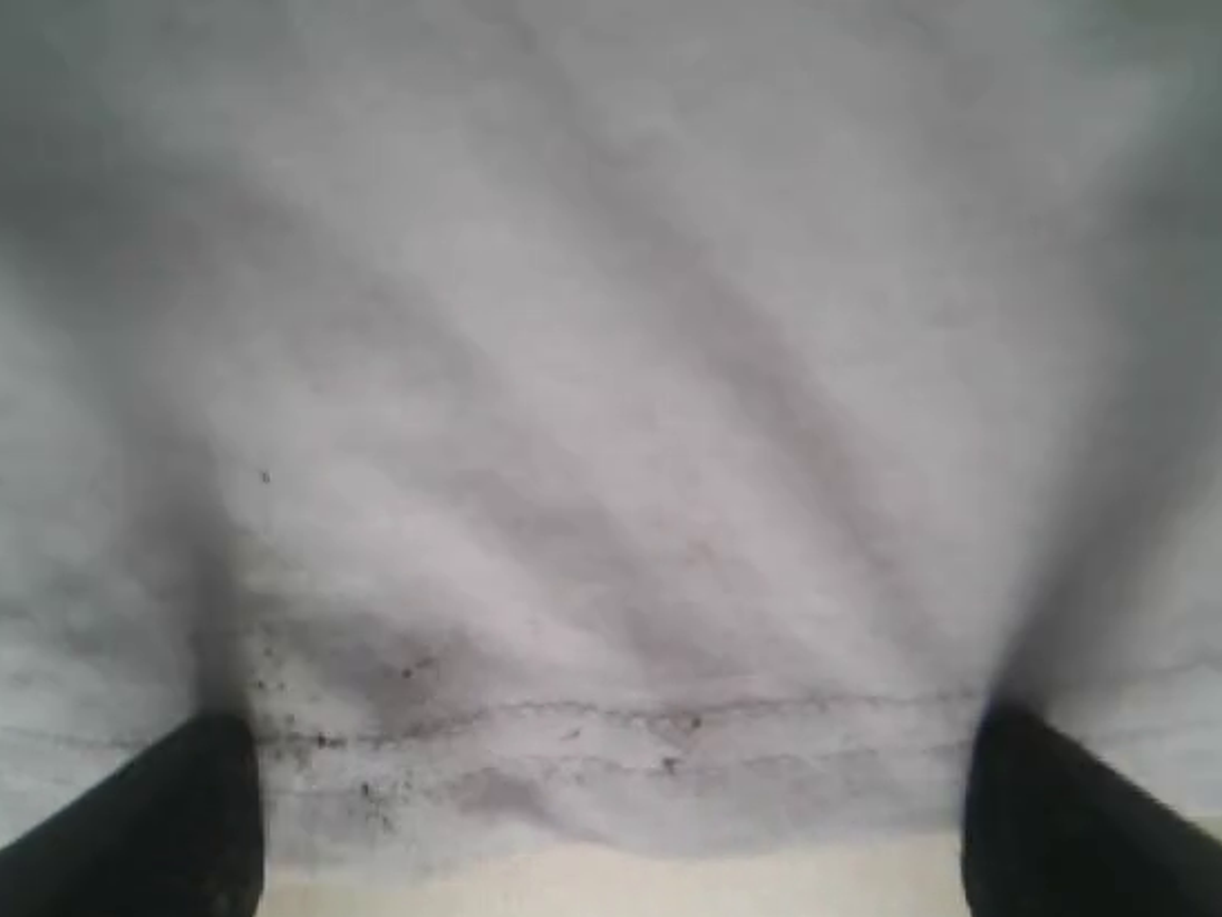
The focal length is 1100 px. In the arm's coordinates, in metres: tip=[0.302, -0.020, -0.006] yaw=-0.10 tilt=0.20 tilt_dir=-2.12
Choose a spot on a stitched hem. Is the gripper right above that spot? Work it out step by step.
Stitched hem: at (616, 715)
Spot straight below the gripper: (608, 757)
Error right in the image ≈ 0.000 m
Error up in the image ≈ 0.005 m
Image right, in the arm's axes = (cos(yaw), sin(yaw)) = (cos(-0.10), sin(-0.10)) = (0.995, -0.100)
Image up, in the arm's axes = (-sin(yaw), cos(yaw)) = (0.100, 0.995)
Move = error right × image right + error up × image up = 0.000 × (0.995, -0.100) + 0.005 × (0.100, 0.995) = (0.001, 0.005) m
New position = tip + move = (0.302, -0.020) + (0.001, 0.005) = (0.303, -0.015) m
Length of the move = √(0.001² + 0.005²) = 0.005 m
Lined up (within 0.02 m)? 0.005 < 0.02, so yes
